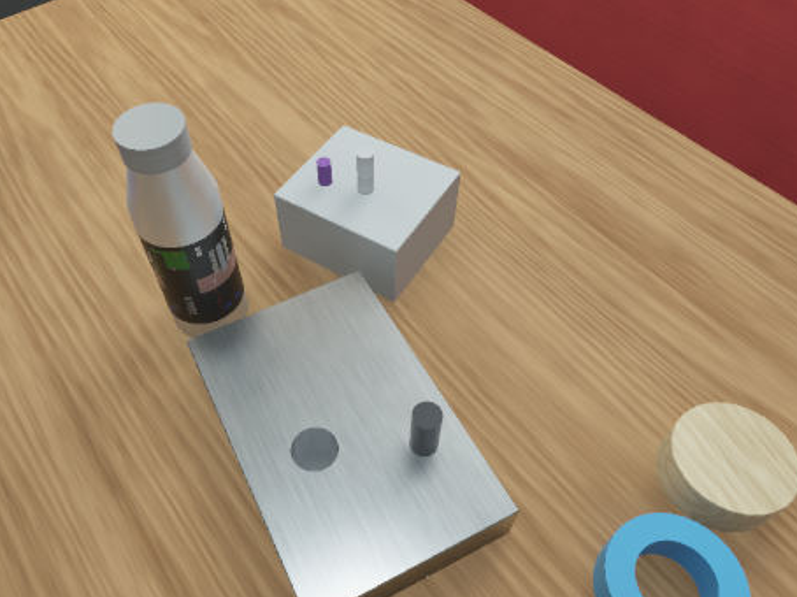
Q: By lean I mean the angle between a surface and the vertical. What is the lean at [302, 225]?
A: 0 degrees
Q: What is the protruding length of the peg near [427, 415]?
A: 0.027 m
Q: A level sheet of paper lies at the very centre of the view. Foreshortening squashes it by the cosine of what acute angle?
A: 37 degrees
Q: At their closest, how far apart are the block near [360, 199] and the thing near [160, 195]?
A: 0.038 m
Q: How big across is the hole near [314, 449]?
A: 0.021 m
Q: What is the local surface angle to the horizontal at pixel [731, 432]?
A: 0 degrees
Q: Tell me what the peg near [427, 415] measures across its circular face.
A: 0.013 m
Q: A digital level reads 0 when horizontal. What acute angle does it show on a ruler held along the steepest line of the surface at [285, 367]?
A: 0 degrees
